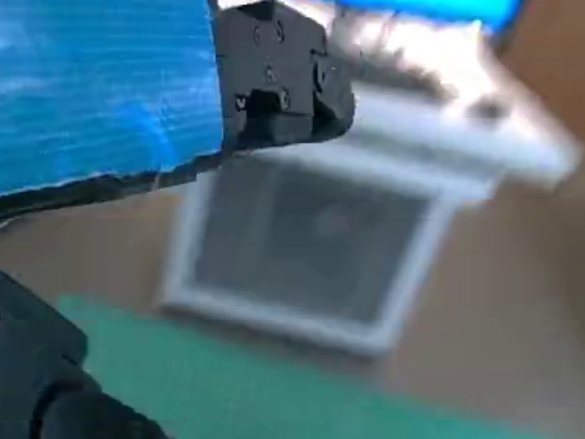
[INFO] farther from viewpoint pixel (304,309) vs pixel (518,254): Pixel (518,254)
[INFO] pixel (579,117) to pixel (148,261) straight line: 2.6m
[INFO] distance between pixel (518,254) and pixel (315,272): 1.2m
[INFO] pixel (315,272) camera distance: 1.6m
[INFO] relative depth pixel (579,117) wrt pixel (225,433): 3.0m
[INFO] distance camera to pixel (549,55): 3.4m
